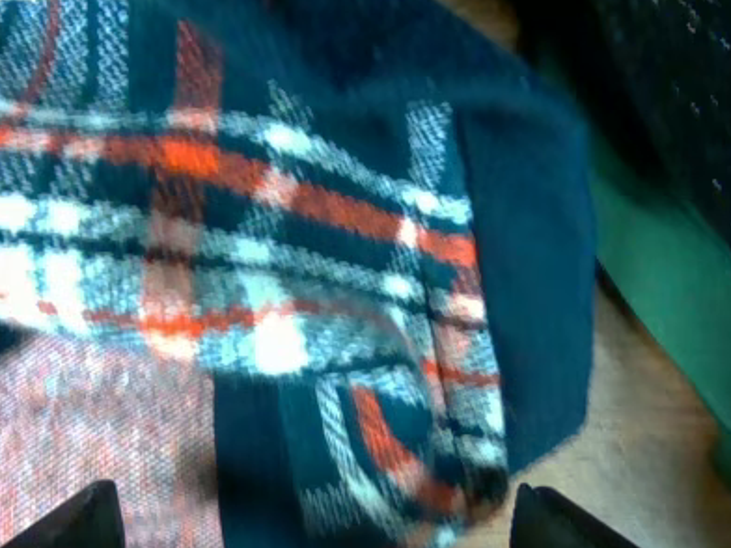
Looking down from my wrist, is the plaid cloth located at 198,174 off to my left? Yes.
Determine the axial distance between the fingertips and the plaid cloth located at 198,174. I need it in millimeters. 19 mm.
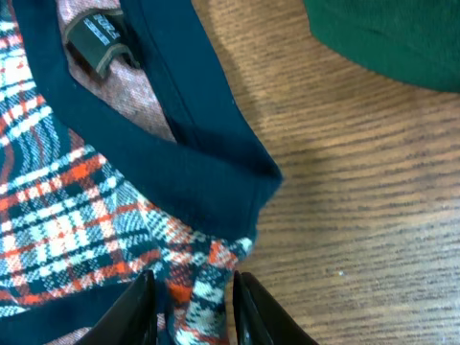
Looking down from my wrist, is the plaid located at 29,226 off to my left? Yes.
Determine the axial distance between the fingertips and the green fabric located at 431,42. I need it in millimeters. 25 mm.
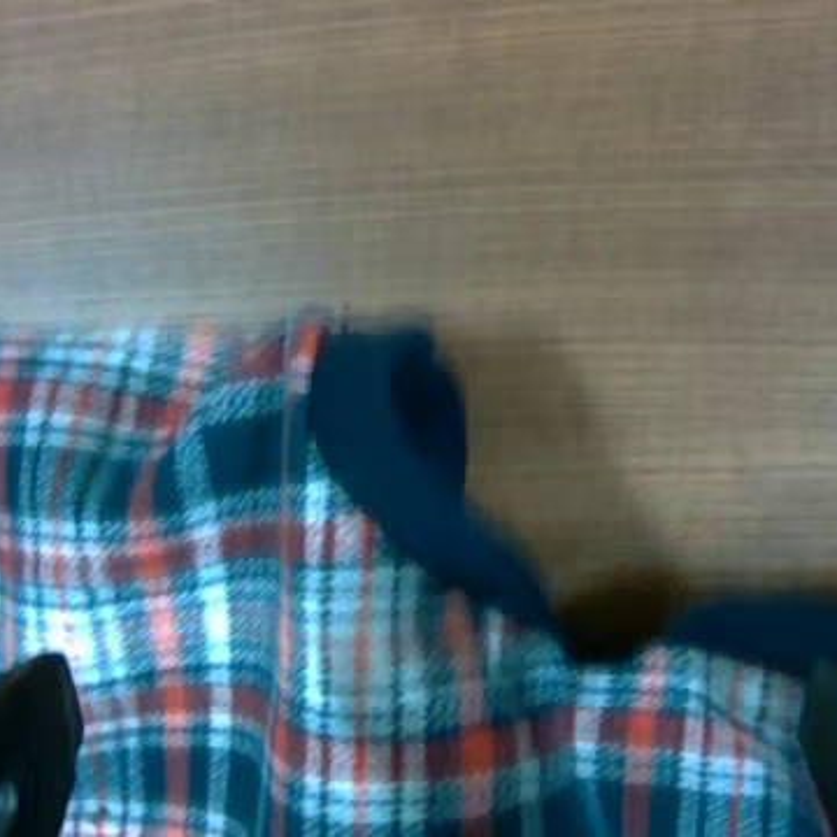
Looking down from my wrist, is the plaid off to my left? Yes.
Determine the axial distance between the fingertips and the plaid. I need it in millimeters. 89 mm.
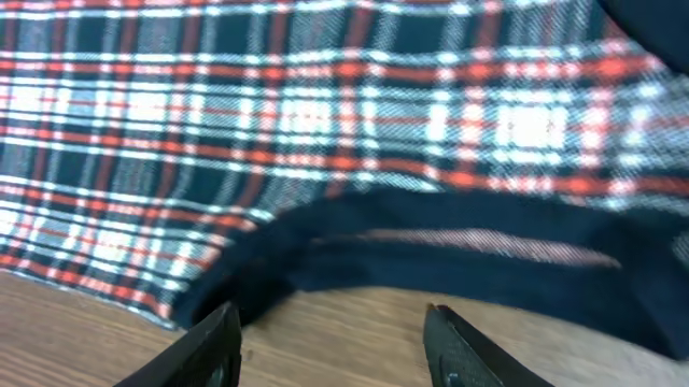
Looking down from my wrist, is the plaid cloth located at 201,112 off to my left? Yes.
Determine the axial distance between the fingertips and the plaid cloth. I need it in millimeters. 98 mm.
